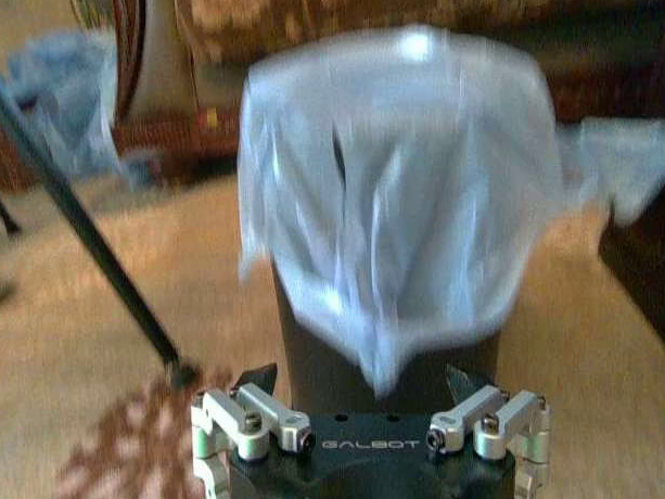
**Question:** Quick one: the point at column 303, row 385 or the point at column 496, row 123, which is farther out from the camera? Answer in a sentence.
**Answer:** Of the point at column 496, row 123 and the point at column 303, row 385, the one with the larger depth is the point at column 303, row 385.

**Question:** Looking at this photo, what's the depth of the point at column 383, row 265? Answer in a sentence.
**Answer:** Relative to the camera, the point at column 383, row 265 sits at a depth of 22.1cm.

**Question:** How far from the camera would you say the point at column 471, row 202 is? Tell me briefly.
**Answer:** The depth of the point at column 471, row 202 is 21.1cm.

